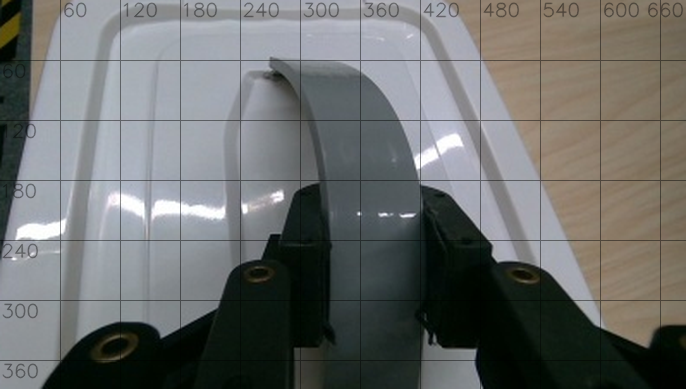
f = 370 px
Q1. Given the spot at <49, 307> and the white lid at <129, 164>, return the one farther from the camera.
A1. the white lid at <129, 164>

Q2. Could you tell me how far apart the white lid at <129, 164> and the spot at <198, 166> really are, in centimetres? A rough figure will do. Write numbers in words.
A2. three centimetres

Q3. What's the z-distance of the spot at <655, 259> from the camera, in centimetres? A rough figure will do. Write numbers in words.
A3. seventeen centimetres

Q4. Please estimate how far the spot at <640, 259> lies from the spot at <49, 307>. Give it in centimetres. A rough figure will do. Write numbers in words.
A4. twenty-four centimetres

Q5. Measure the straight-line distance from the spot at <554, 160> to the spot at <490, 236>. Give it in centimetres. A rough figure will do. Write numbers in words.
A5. six centimetres

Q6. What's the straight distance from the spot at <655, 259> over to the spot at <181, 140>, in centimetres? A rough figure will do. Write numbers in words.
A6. twenty-three centimetres

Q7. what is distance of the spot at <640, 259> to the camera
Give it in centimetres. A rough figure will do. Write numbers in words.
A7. seventeen centimetres

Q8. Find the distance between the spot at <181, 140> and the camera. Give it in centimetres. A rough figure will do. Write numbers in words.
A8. seventeen centimetres

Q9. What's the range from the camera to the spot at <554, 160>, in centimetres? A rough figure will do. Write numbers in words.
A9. nineteen centimetres

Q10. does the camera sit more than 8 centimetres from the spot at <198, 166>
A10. yes

